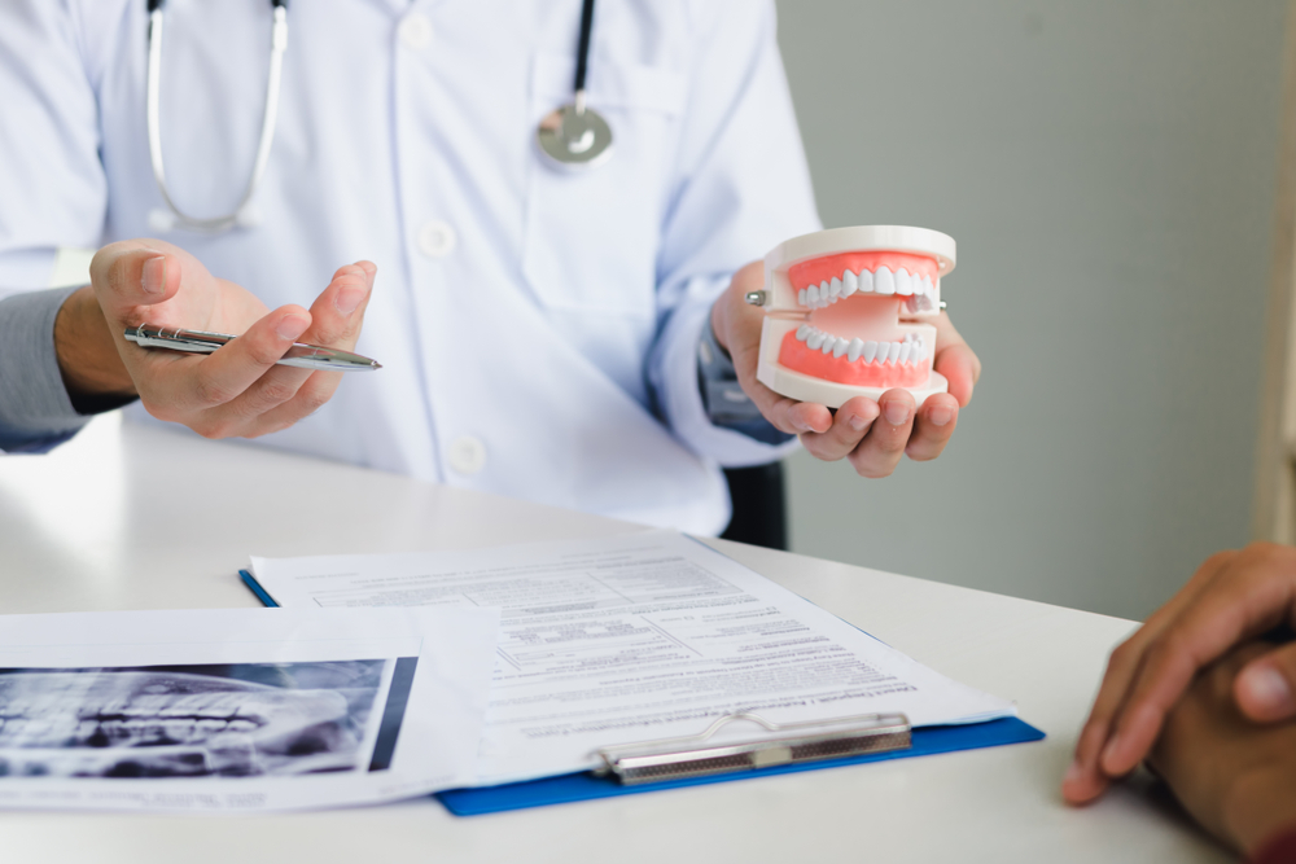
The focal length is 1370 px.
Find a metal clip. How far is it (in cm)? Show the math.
Position in the image: (753, 750)
Opposite edges: (598, 768), (909, 729)
Apparent size = √((909 - 598)² + (768 - 729)²) = 313 px
True size ≈ 10.7 cm
Distance = focal length × true size / apparent size = 1370 × 10.7 / 313 = 46.8 cm
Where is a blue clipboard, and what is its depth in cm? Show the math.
Position in the image: (608, 784)
Opposite edges: (265, 602), (1042, 738)
Apparent size = √((1042 - 265)² + (738 - 602)²) = 789 px
True size ≈ 26.2 cm
Distance = focal length × true size / apparent size = 1370 × 26.2 / 789 = 45.5 cm
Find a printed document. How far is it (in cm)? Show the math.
Position in the image: (636, 645)
Opposite edges: (258, 578), (1010, 707)
Apparent size = √((1010 - 258)² + (707 - 578)²) = 763 px
True size ≈ 30.7 cm
Distance = focal length × true size / apparent size = 1370 × 30.7 / 763 = 55.1 cm
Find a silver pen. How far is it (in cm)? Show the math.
Position in the image: (222, 340)
Opposite edges: (126, 332), (380, 365)
Apparent size = √((380 - 126)² + (365 - 332)²) = 256 px
True size ≈ 11.9 cm
Distance = focal length × true size / apparent size = 1370 × 11.9 / 256 = 63.7 cm
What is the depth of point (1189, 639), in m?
0.46
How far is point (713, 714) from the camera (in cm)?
48.9
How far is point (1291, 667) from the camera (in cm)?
43.2
